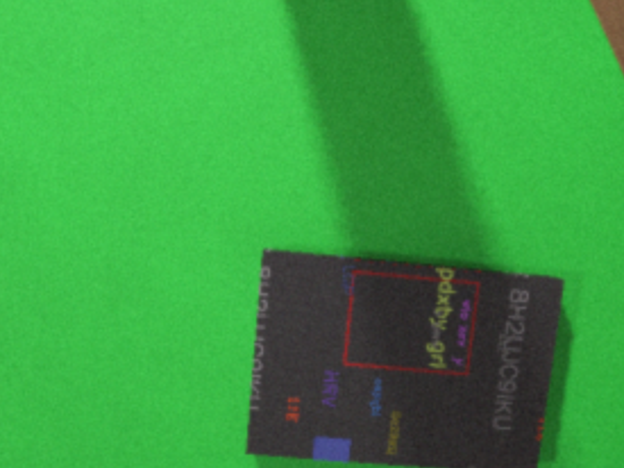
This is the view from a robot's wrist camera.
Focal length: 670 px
Input: Tell me the distance from the viewpoint to the spot at (x=314, y=237). Reply in plain English.
Output: From where the picture was taken, the spot at (x=314, y=237) is about 41.7 cm away.
Input: Next, the distance between the spot at (x=355, y=69) and the book located at (x=402, y=362). Reply in plain English.
Output: The book located at (x=402, y=362) lies at a distance from the spot at (x=355, y=69) of about 18.0 cm.
Input: Tell me the distance from the camera to the spot at (x=518, y=35). Reply in plain English.
Output: Along the camera's viewing axis, the spot at (x=518, y=35) is 41.4 cm out.
Input: Please report the distance between the lens and the book located at (x=402, y=362). Reply in plain English.
Output: The book located at (x=402, y=362) appears at a camera distance of 39.9 cm.
Input: What's the range from the camera to the spot at (x=559, y=64)? Reply in plain English.
Output: Seen from the camera, the spot at (x=559, y=64) lies at a depth of 41.5 cm.
Input: Can you tell how far the spot at (x=584, y=48) is from the camera? Reply in plain English.
Output: The image puts the spot at (x=584, y=48) at a depth of 41.4 cm.
Input: From where this photo was taken, how far away is the spot at (x=398, y=371)? Reply in plain English.
Output: The range from the camera to the spot at (x=398, y=371) is 39.9 cm.
Input: How far away does the spot at (x=380, y=419) sit from the point where this was shot? Reply in plain English.
Output: In this image, the depth of the spot at (x=380, y=419) is roughly 40.0 cm.
